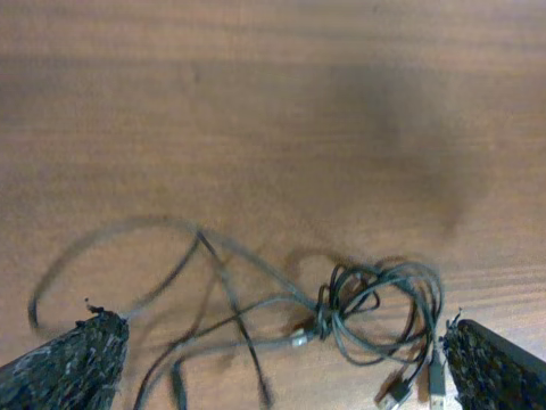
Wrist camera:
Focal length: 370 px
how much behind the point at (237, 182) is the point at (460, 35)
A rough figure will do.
11 cm
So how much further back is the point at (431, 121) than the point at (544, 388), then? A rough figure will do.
34 cm
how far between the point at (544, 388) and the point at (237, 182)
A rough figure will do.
29 cm
